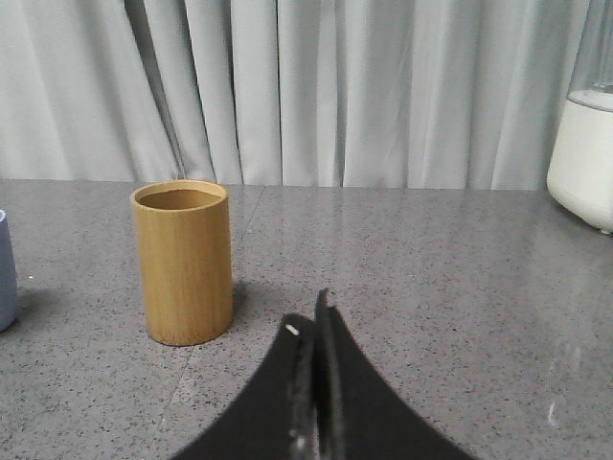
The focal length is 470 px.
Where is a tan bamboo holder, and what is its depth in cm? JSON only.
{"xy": [182, 218], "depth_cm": 37.9}
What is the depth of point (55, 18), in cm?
74.9
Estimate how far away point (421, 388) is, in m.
0.375
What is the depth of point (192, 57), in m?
0.775
